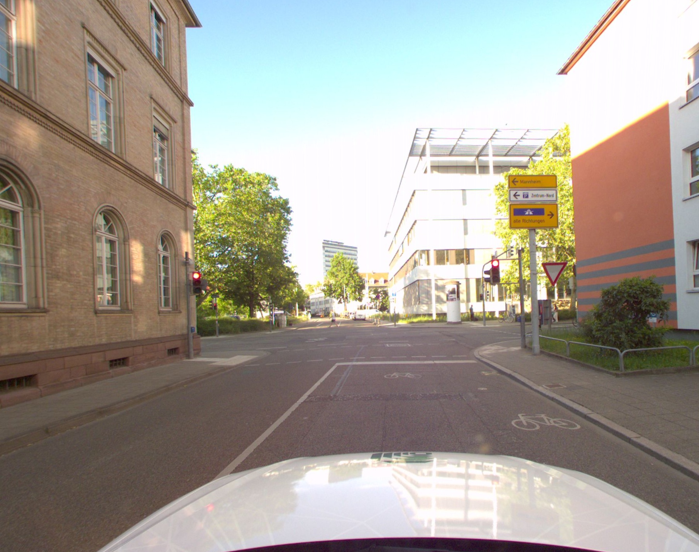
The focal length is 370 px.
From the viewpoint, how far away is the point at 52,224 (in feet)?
30.2

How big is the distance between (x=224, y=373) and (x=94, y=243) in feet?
15.1

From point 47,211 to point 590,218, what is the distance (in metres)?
17.8

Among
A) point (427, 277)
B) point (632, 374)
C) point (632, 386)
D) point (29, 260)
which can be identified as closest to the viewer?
point (632, 386)

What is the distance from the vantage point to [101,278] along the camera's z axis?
11022 mm

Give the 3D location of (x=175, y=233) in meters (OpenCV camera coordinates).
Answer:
(-6.21, -1.47, 14.85)

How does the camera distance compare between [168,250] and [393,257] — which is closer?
[168,250]

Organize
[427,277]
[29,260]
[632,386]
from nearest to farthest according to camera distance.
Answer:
1. [632,386]
2. [29,260]
3. [427,277]

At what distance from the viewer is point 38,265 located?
8761 mm

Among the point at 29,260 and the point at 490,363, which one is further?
the point at 490,363

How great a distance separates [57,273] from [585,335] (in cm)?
1382

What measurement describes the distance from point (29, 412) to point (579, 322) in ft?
43.2

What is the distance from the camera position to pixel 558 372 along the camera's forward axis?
7.64 metres

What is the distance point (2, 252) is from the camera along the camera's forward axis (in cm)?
830

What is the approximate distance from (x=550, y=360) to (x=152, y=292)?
40.3 feet

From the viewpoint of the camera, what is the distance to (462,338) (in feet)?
59.9

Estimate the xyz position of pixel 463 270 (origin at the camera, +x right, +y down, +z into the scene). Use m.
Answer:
(14.76, -0.63, 46.26)

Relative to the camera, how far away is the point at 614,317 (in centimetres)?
819

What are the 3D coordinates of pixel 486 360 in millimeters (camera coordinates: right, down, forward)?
(4121, 2489, 10540)

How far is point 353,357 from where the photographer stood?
1267cm

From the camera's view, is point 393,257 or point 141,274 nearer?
point 141,274

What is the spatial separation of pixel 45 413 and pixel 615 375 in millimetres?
10537

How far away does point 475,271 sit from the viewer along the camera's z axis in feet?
152
